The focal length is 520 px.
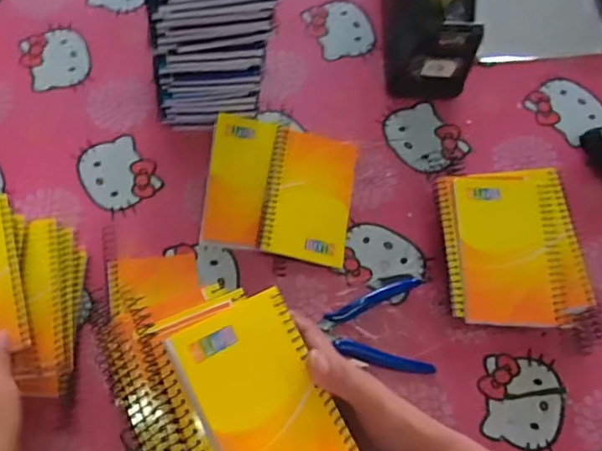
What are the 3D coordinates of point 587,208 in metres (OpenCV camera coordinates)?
(0.279, -0.015, 0.572)

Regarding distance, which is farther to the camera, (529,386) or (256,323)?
(529,386)

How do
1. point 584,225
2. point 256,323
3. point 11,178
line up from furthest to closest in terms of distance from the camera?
point 584,225
point 11,178
point 256,323

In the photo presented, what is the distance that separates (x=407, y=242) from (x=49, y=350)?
0.347 m

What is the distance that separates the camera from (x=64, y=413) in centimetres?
42.3

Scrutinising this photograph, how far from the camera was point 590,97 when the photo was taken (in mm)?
621

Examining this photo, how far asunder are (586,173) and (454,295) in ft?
0.708

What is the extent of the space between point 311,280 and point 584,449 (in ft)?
0.899

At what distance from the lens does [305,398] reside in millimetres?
330

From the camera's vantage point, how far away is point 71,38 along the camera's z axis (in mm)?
564

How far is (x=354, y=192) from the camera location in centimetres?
55.3

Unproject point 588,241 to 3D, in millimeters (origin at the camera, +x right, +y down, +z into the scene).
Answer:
(280, 17, 568)

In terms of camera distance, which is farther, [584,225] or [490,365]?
[584,225]

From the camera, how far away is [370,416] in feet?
1.117

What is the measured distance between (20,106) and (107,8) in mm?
154

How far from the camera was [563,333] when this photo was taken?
52.0 centimetres

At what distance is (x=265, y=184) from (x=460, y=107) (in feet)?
0.783

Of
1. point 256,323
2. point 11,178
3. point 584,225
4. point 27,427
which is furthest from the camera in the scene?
point 584,225

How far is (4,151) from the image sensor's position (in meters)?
0.505

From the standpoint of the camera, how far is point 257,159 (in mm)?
524

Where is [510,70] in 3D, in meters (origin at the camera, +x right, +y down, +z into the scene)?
(0.229, -0.173, 0.639)

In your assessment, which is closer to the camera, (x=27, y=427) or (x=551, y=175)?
(x=27, y=427)

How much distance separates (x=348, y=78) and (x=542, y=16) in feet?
0.826
